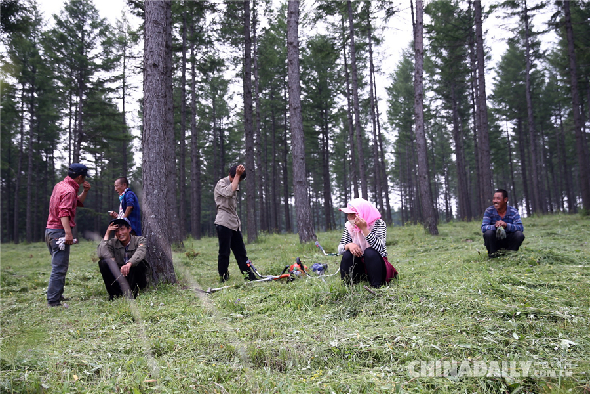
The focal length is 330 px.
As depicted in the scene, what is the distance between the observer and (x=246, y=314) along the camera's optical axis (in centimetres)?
357

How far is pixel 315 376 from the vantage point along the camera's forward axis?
6.79 feet

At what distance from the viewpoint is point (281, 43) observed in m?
21.2

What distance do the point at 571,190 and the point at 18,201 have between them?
52.4 meters

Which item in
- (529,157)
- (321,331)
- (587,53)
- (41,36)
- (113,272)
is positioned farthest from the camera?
(529,157)

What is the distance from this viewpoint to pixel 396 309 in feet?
10.4

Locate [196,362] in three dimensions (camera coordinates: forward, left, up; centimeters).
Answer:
(233, 69, -115)

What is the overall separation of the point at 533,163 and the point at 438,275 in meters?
22.2

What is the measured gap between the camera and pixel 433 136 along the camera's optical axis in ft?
123

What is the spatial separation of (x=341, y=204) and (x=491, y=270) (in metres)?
43.4

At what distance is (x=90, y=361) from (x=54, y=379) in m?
0.31

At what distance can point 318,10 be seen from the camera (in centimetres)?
1588

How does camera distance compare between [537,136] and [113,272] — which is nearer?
[113,272]

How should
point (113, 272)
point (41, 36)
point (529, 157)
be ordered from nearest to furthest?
1. point (113, 272)
2. point (41, 36)
3. point (529, 157)

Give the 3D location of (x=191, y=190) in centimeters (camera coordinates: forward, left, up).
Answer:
(2252, 696, 42)

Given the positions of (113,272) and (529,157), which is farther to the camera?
(529,157)

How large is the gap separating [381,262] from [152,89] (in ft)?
14.4

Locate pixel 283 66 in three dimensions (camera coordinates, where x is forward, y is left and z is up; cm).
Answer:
(2258, 78, 879)

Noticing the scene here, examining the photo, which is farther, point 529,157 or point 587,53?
point 529,157

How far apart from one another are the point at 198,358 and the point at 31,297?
4.44 m

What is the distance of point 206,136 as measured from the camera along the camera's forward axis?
1138 inches

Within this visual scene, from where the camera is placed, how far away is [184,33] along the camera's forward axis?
15469 mm

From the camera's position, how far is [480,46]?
48.5ft
